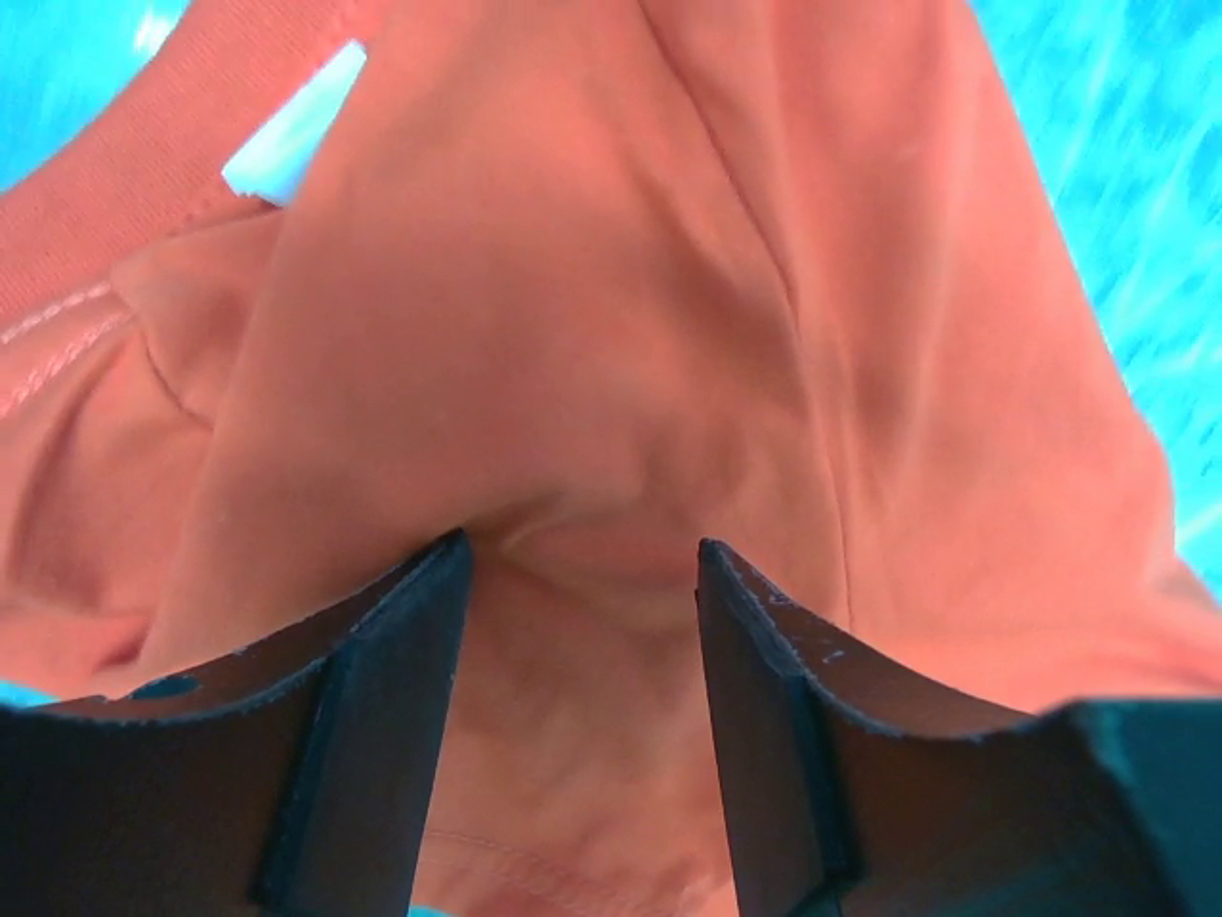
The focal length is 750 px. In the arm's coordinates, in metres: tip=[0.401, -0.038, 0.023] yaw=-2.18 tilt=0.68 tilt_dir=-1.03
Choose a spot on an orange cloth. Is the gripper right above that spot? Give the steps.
Orange cloth: at (621, 281)
Where the gripper would land: (568, 539)
Error right in the picture: about 0.010 m
Error up in the picture: about 0.052 m
Picture right, in the arm's axes = (cos(yaw), sin(yaw)) = (cos(-2.18), sin(-2.18)) = (-0.572, -0.820)
Picture up, in the arm's axes = (-sin(yaw), cos(yaw)) = (0.820, -0.572)
Move = error right * picture right + error up * picture up = 0.010 * (-0.572, -0.820) + 0.052 * (0.820, -0.572) = (0.037, -0.038) m
Target = tip + move = (0.401, -0.038) + (0.037, -0.038) = (0.438, -0.076) m
Distance to move = sqrt(0.037^2 + (-0.038)^2) = 0.053 m
Lined up (within 0.02 m)? 0.053 >= 0.02, so no
